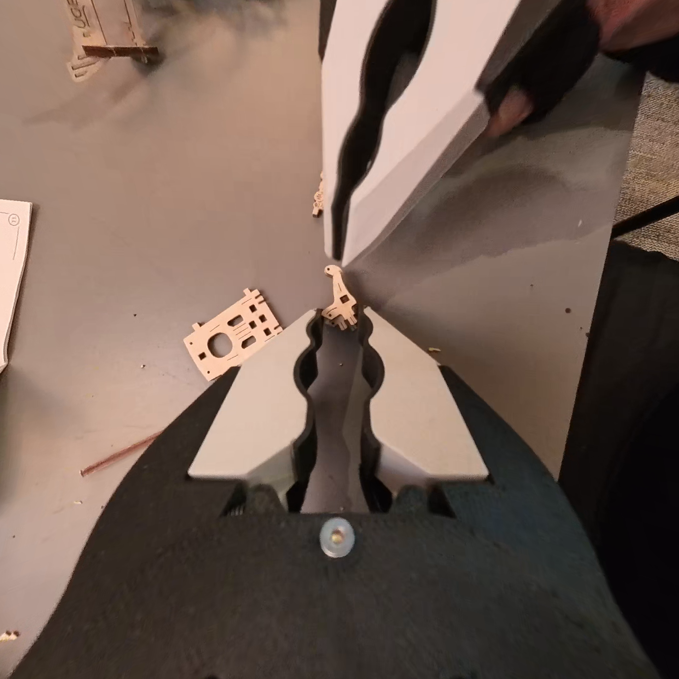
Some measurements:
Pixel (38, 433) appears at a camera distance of 0.153 meters.
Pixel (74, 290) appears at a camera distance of 0.155 meters.
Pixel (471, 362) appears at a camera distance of 0.153 meters.
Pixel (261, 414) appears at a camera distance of 0.077 meters.
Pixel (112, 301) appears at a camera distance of 0.155 meters.
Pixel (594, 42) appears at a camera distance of 0.080 meters.
